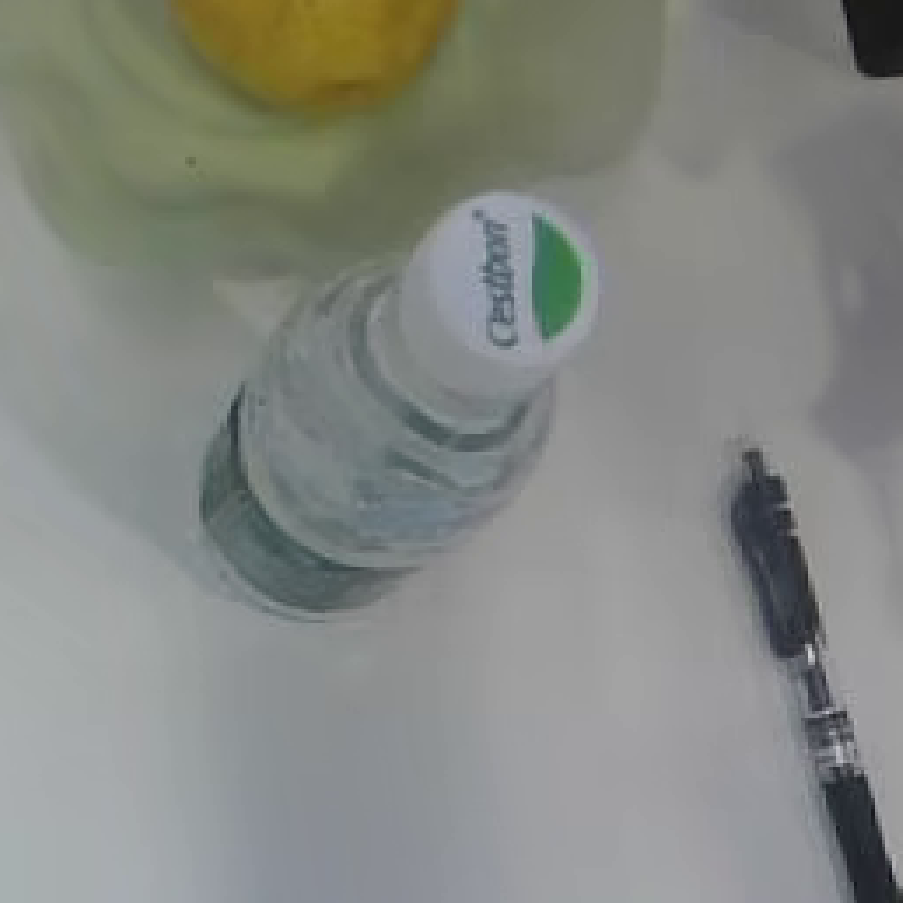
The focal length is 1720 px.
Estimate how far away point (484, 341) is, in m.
0.28
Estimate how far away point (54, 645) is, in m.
0.43
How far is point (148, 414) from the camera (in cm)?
45.0
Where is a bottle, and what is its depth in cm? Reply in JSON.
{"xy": [390, 421], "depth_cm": 31.4}
